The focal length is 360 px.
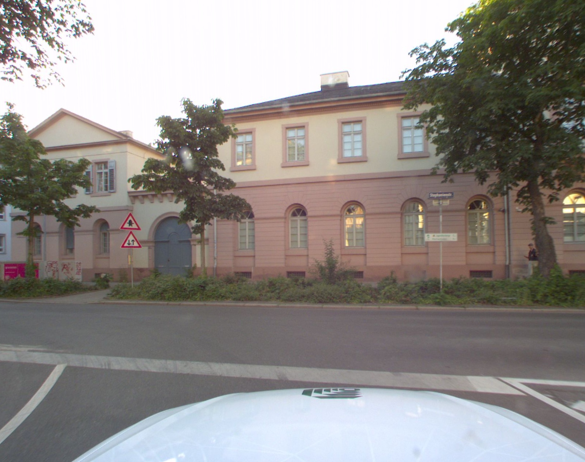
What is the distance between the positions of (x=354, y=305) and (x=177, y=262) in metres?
14.2

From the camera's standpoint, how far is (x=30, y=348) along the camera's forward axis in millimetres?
6263

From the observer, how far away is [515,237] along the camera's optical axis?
15.2 metres

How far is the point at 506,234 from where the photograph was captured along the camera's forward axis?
15807mm

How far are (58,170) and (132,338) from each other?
51.6ft

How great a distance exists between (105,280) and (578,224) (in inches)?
917

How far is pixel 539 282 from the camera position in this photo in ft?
34.4

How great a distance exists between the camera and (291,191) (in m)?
19.4

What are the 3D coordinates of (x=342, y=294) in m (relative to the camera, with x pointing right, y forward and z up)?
(1.75, 11.94, -2.14)

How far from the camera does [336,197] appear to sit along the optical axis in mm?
18595

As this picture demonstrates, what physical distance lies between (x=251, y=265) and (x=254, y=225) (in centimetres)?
231

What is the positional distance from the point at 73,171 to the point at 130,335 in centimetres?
1388

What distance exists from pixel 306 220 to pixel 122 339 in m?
13.7

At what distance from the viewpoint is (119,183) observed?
23034 mm

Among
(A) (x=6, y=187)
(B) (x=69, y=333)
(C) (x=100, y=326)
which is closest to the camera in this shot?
(B) (x=69, y=333)

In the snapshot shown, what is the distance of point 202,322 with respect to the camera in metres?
8.33

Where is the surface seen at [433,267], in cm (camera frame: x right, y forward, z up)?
(688, 1664, -172)

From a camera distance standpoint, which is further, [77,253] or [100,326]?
[77,253]

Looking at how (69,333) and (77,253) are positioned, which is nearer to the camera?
(69,333)

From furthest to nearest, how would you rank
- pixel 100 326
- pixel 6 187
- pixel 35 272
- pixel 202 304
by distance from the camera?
pixel 35 272 → pixel 6 187 → pixel 202 304 → pixel 100 326

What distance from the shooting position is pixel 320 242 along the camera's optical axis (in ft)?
61.3

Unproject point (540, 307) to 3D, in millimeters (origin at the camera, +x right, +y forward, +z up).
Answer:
(7096, 9383, -2144)

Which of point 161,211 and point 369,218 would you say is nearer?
point 369,218
